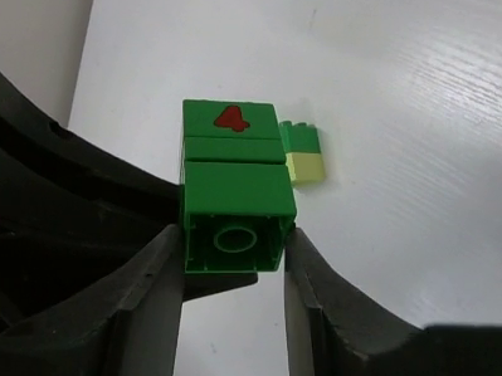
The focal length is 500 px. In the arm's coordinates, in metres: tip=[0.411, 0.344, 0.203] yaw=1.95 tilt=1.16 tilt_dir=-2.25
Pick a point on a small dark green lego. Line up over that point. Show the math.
Small dark green lego: pixel (238, 205)
Going straight down, the gripper lands at: (486, 221)
Error right in the image ≈ 0.009 m (measured in the arm's xy plane; from this camera angle, the point appears left of the landing spot)
Error up in the image ≈ 0.010 m
Image right, in the arm's axes = (cos(yaw), sin(yaw)) = (cos(1.95), sin(1.95)) = (-0.370, 0.929)
Image up, in the arm's axes = (-sin(yaw), cos(yaw)) = (-0.929, -0.370)
Move = error right × image right + error up × image up = 0.009 × (-0.370, 0.929) + 0.010 × (-0.929, -0.370) = (-0.013, 0.005) m
Target = tip + move = (0.411, 0.344) + (-0.013, 0.005) = (0.398, 0.349) m
Distance to move = √((-0.013)² + 0.005²) = 0.014 m
Lined up to begin with (within 0.02 m)? 0.014 < 0.02, so yes
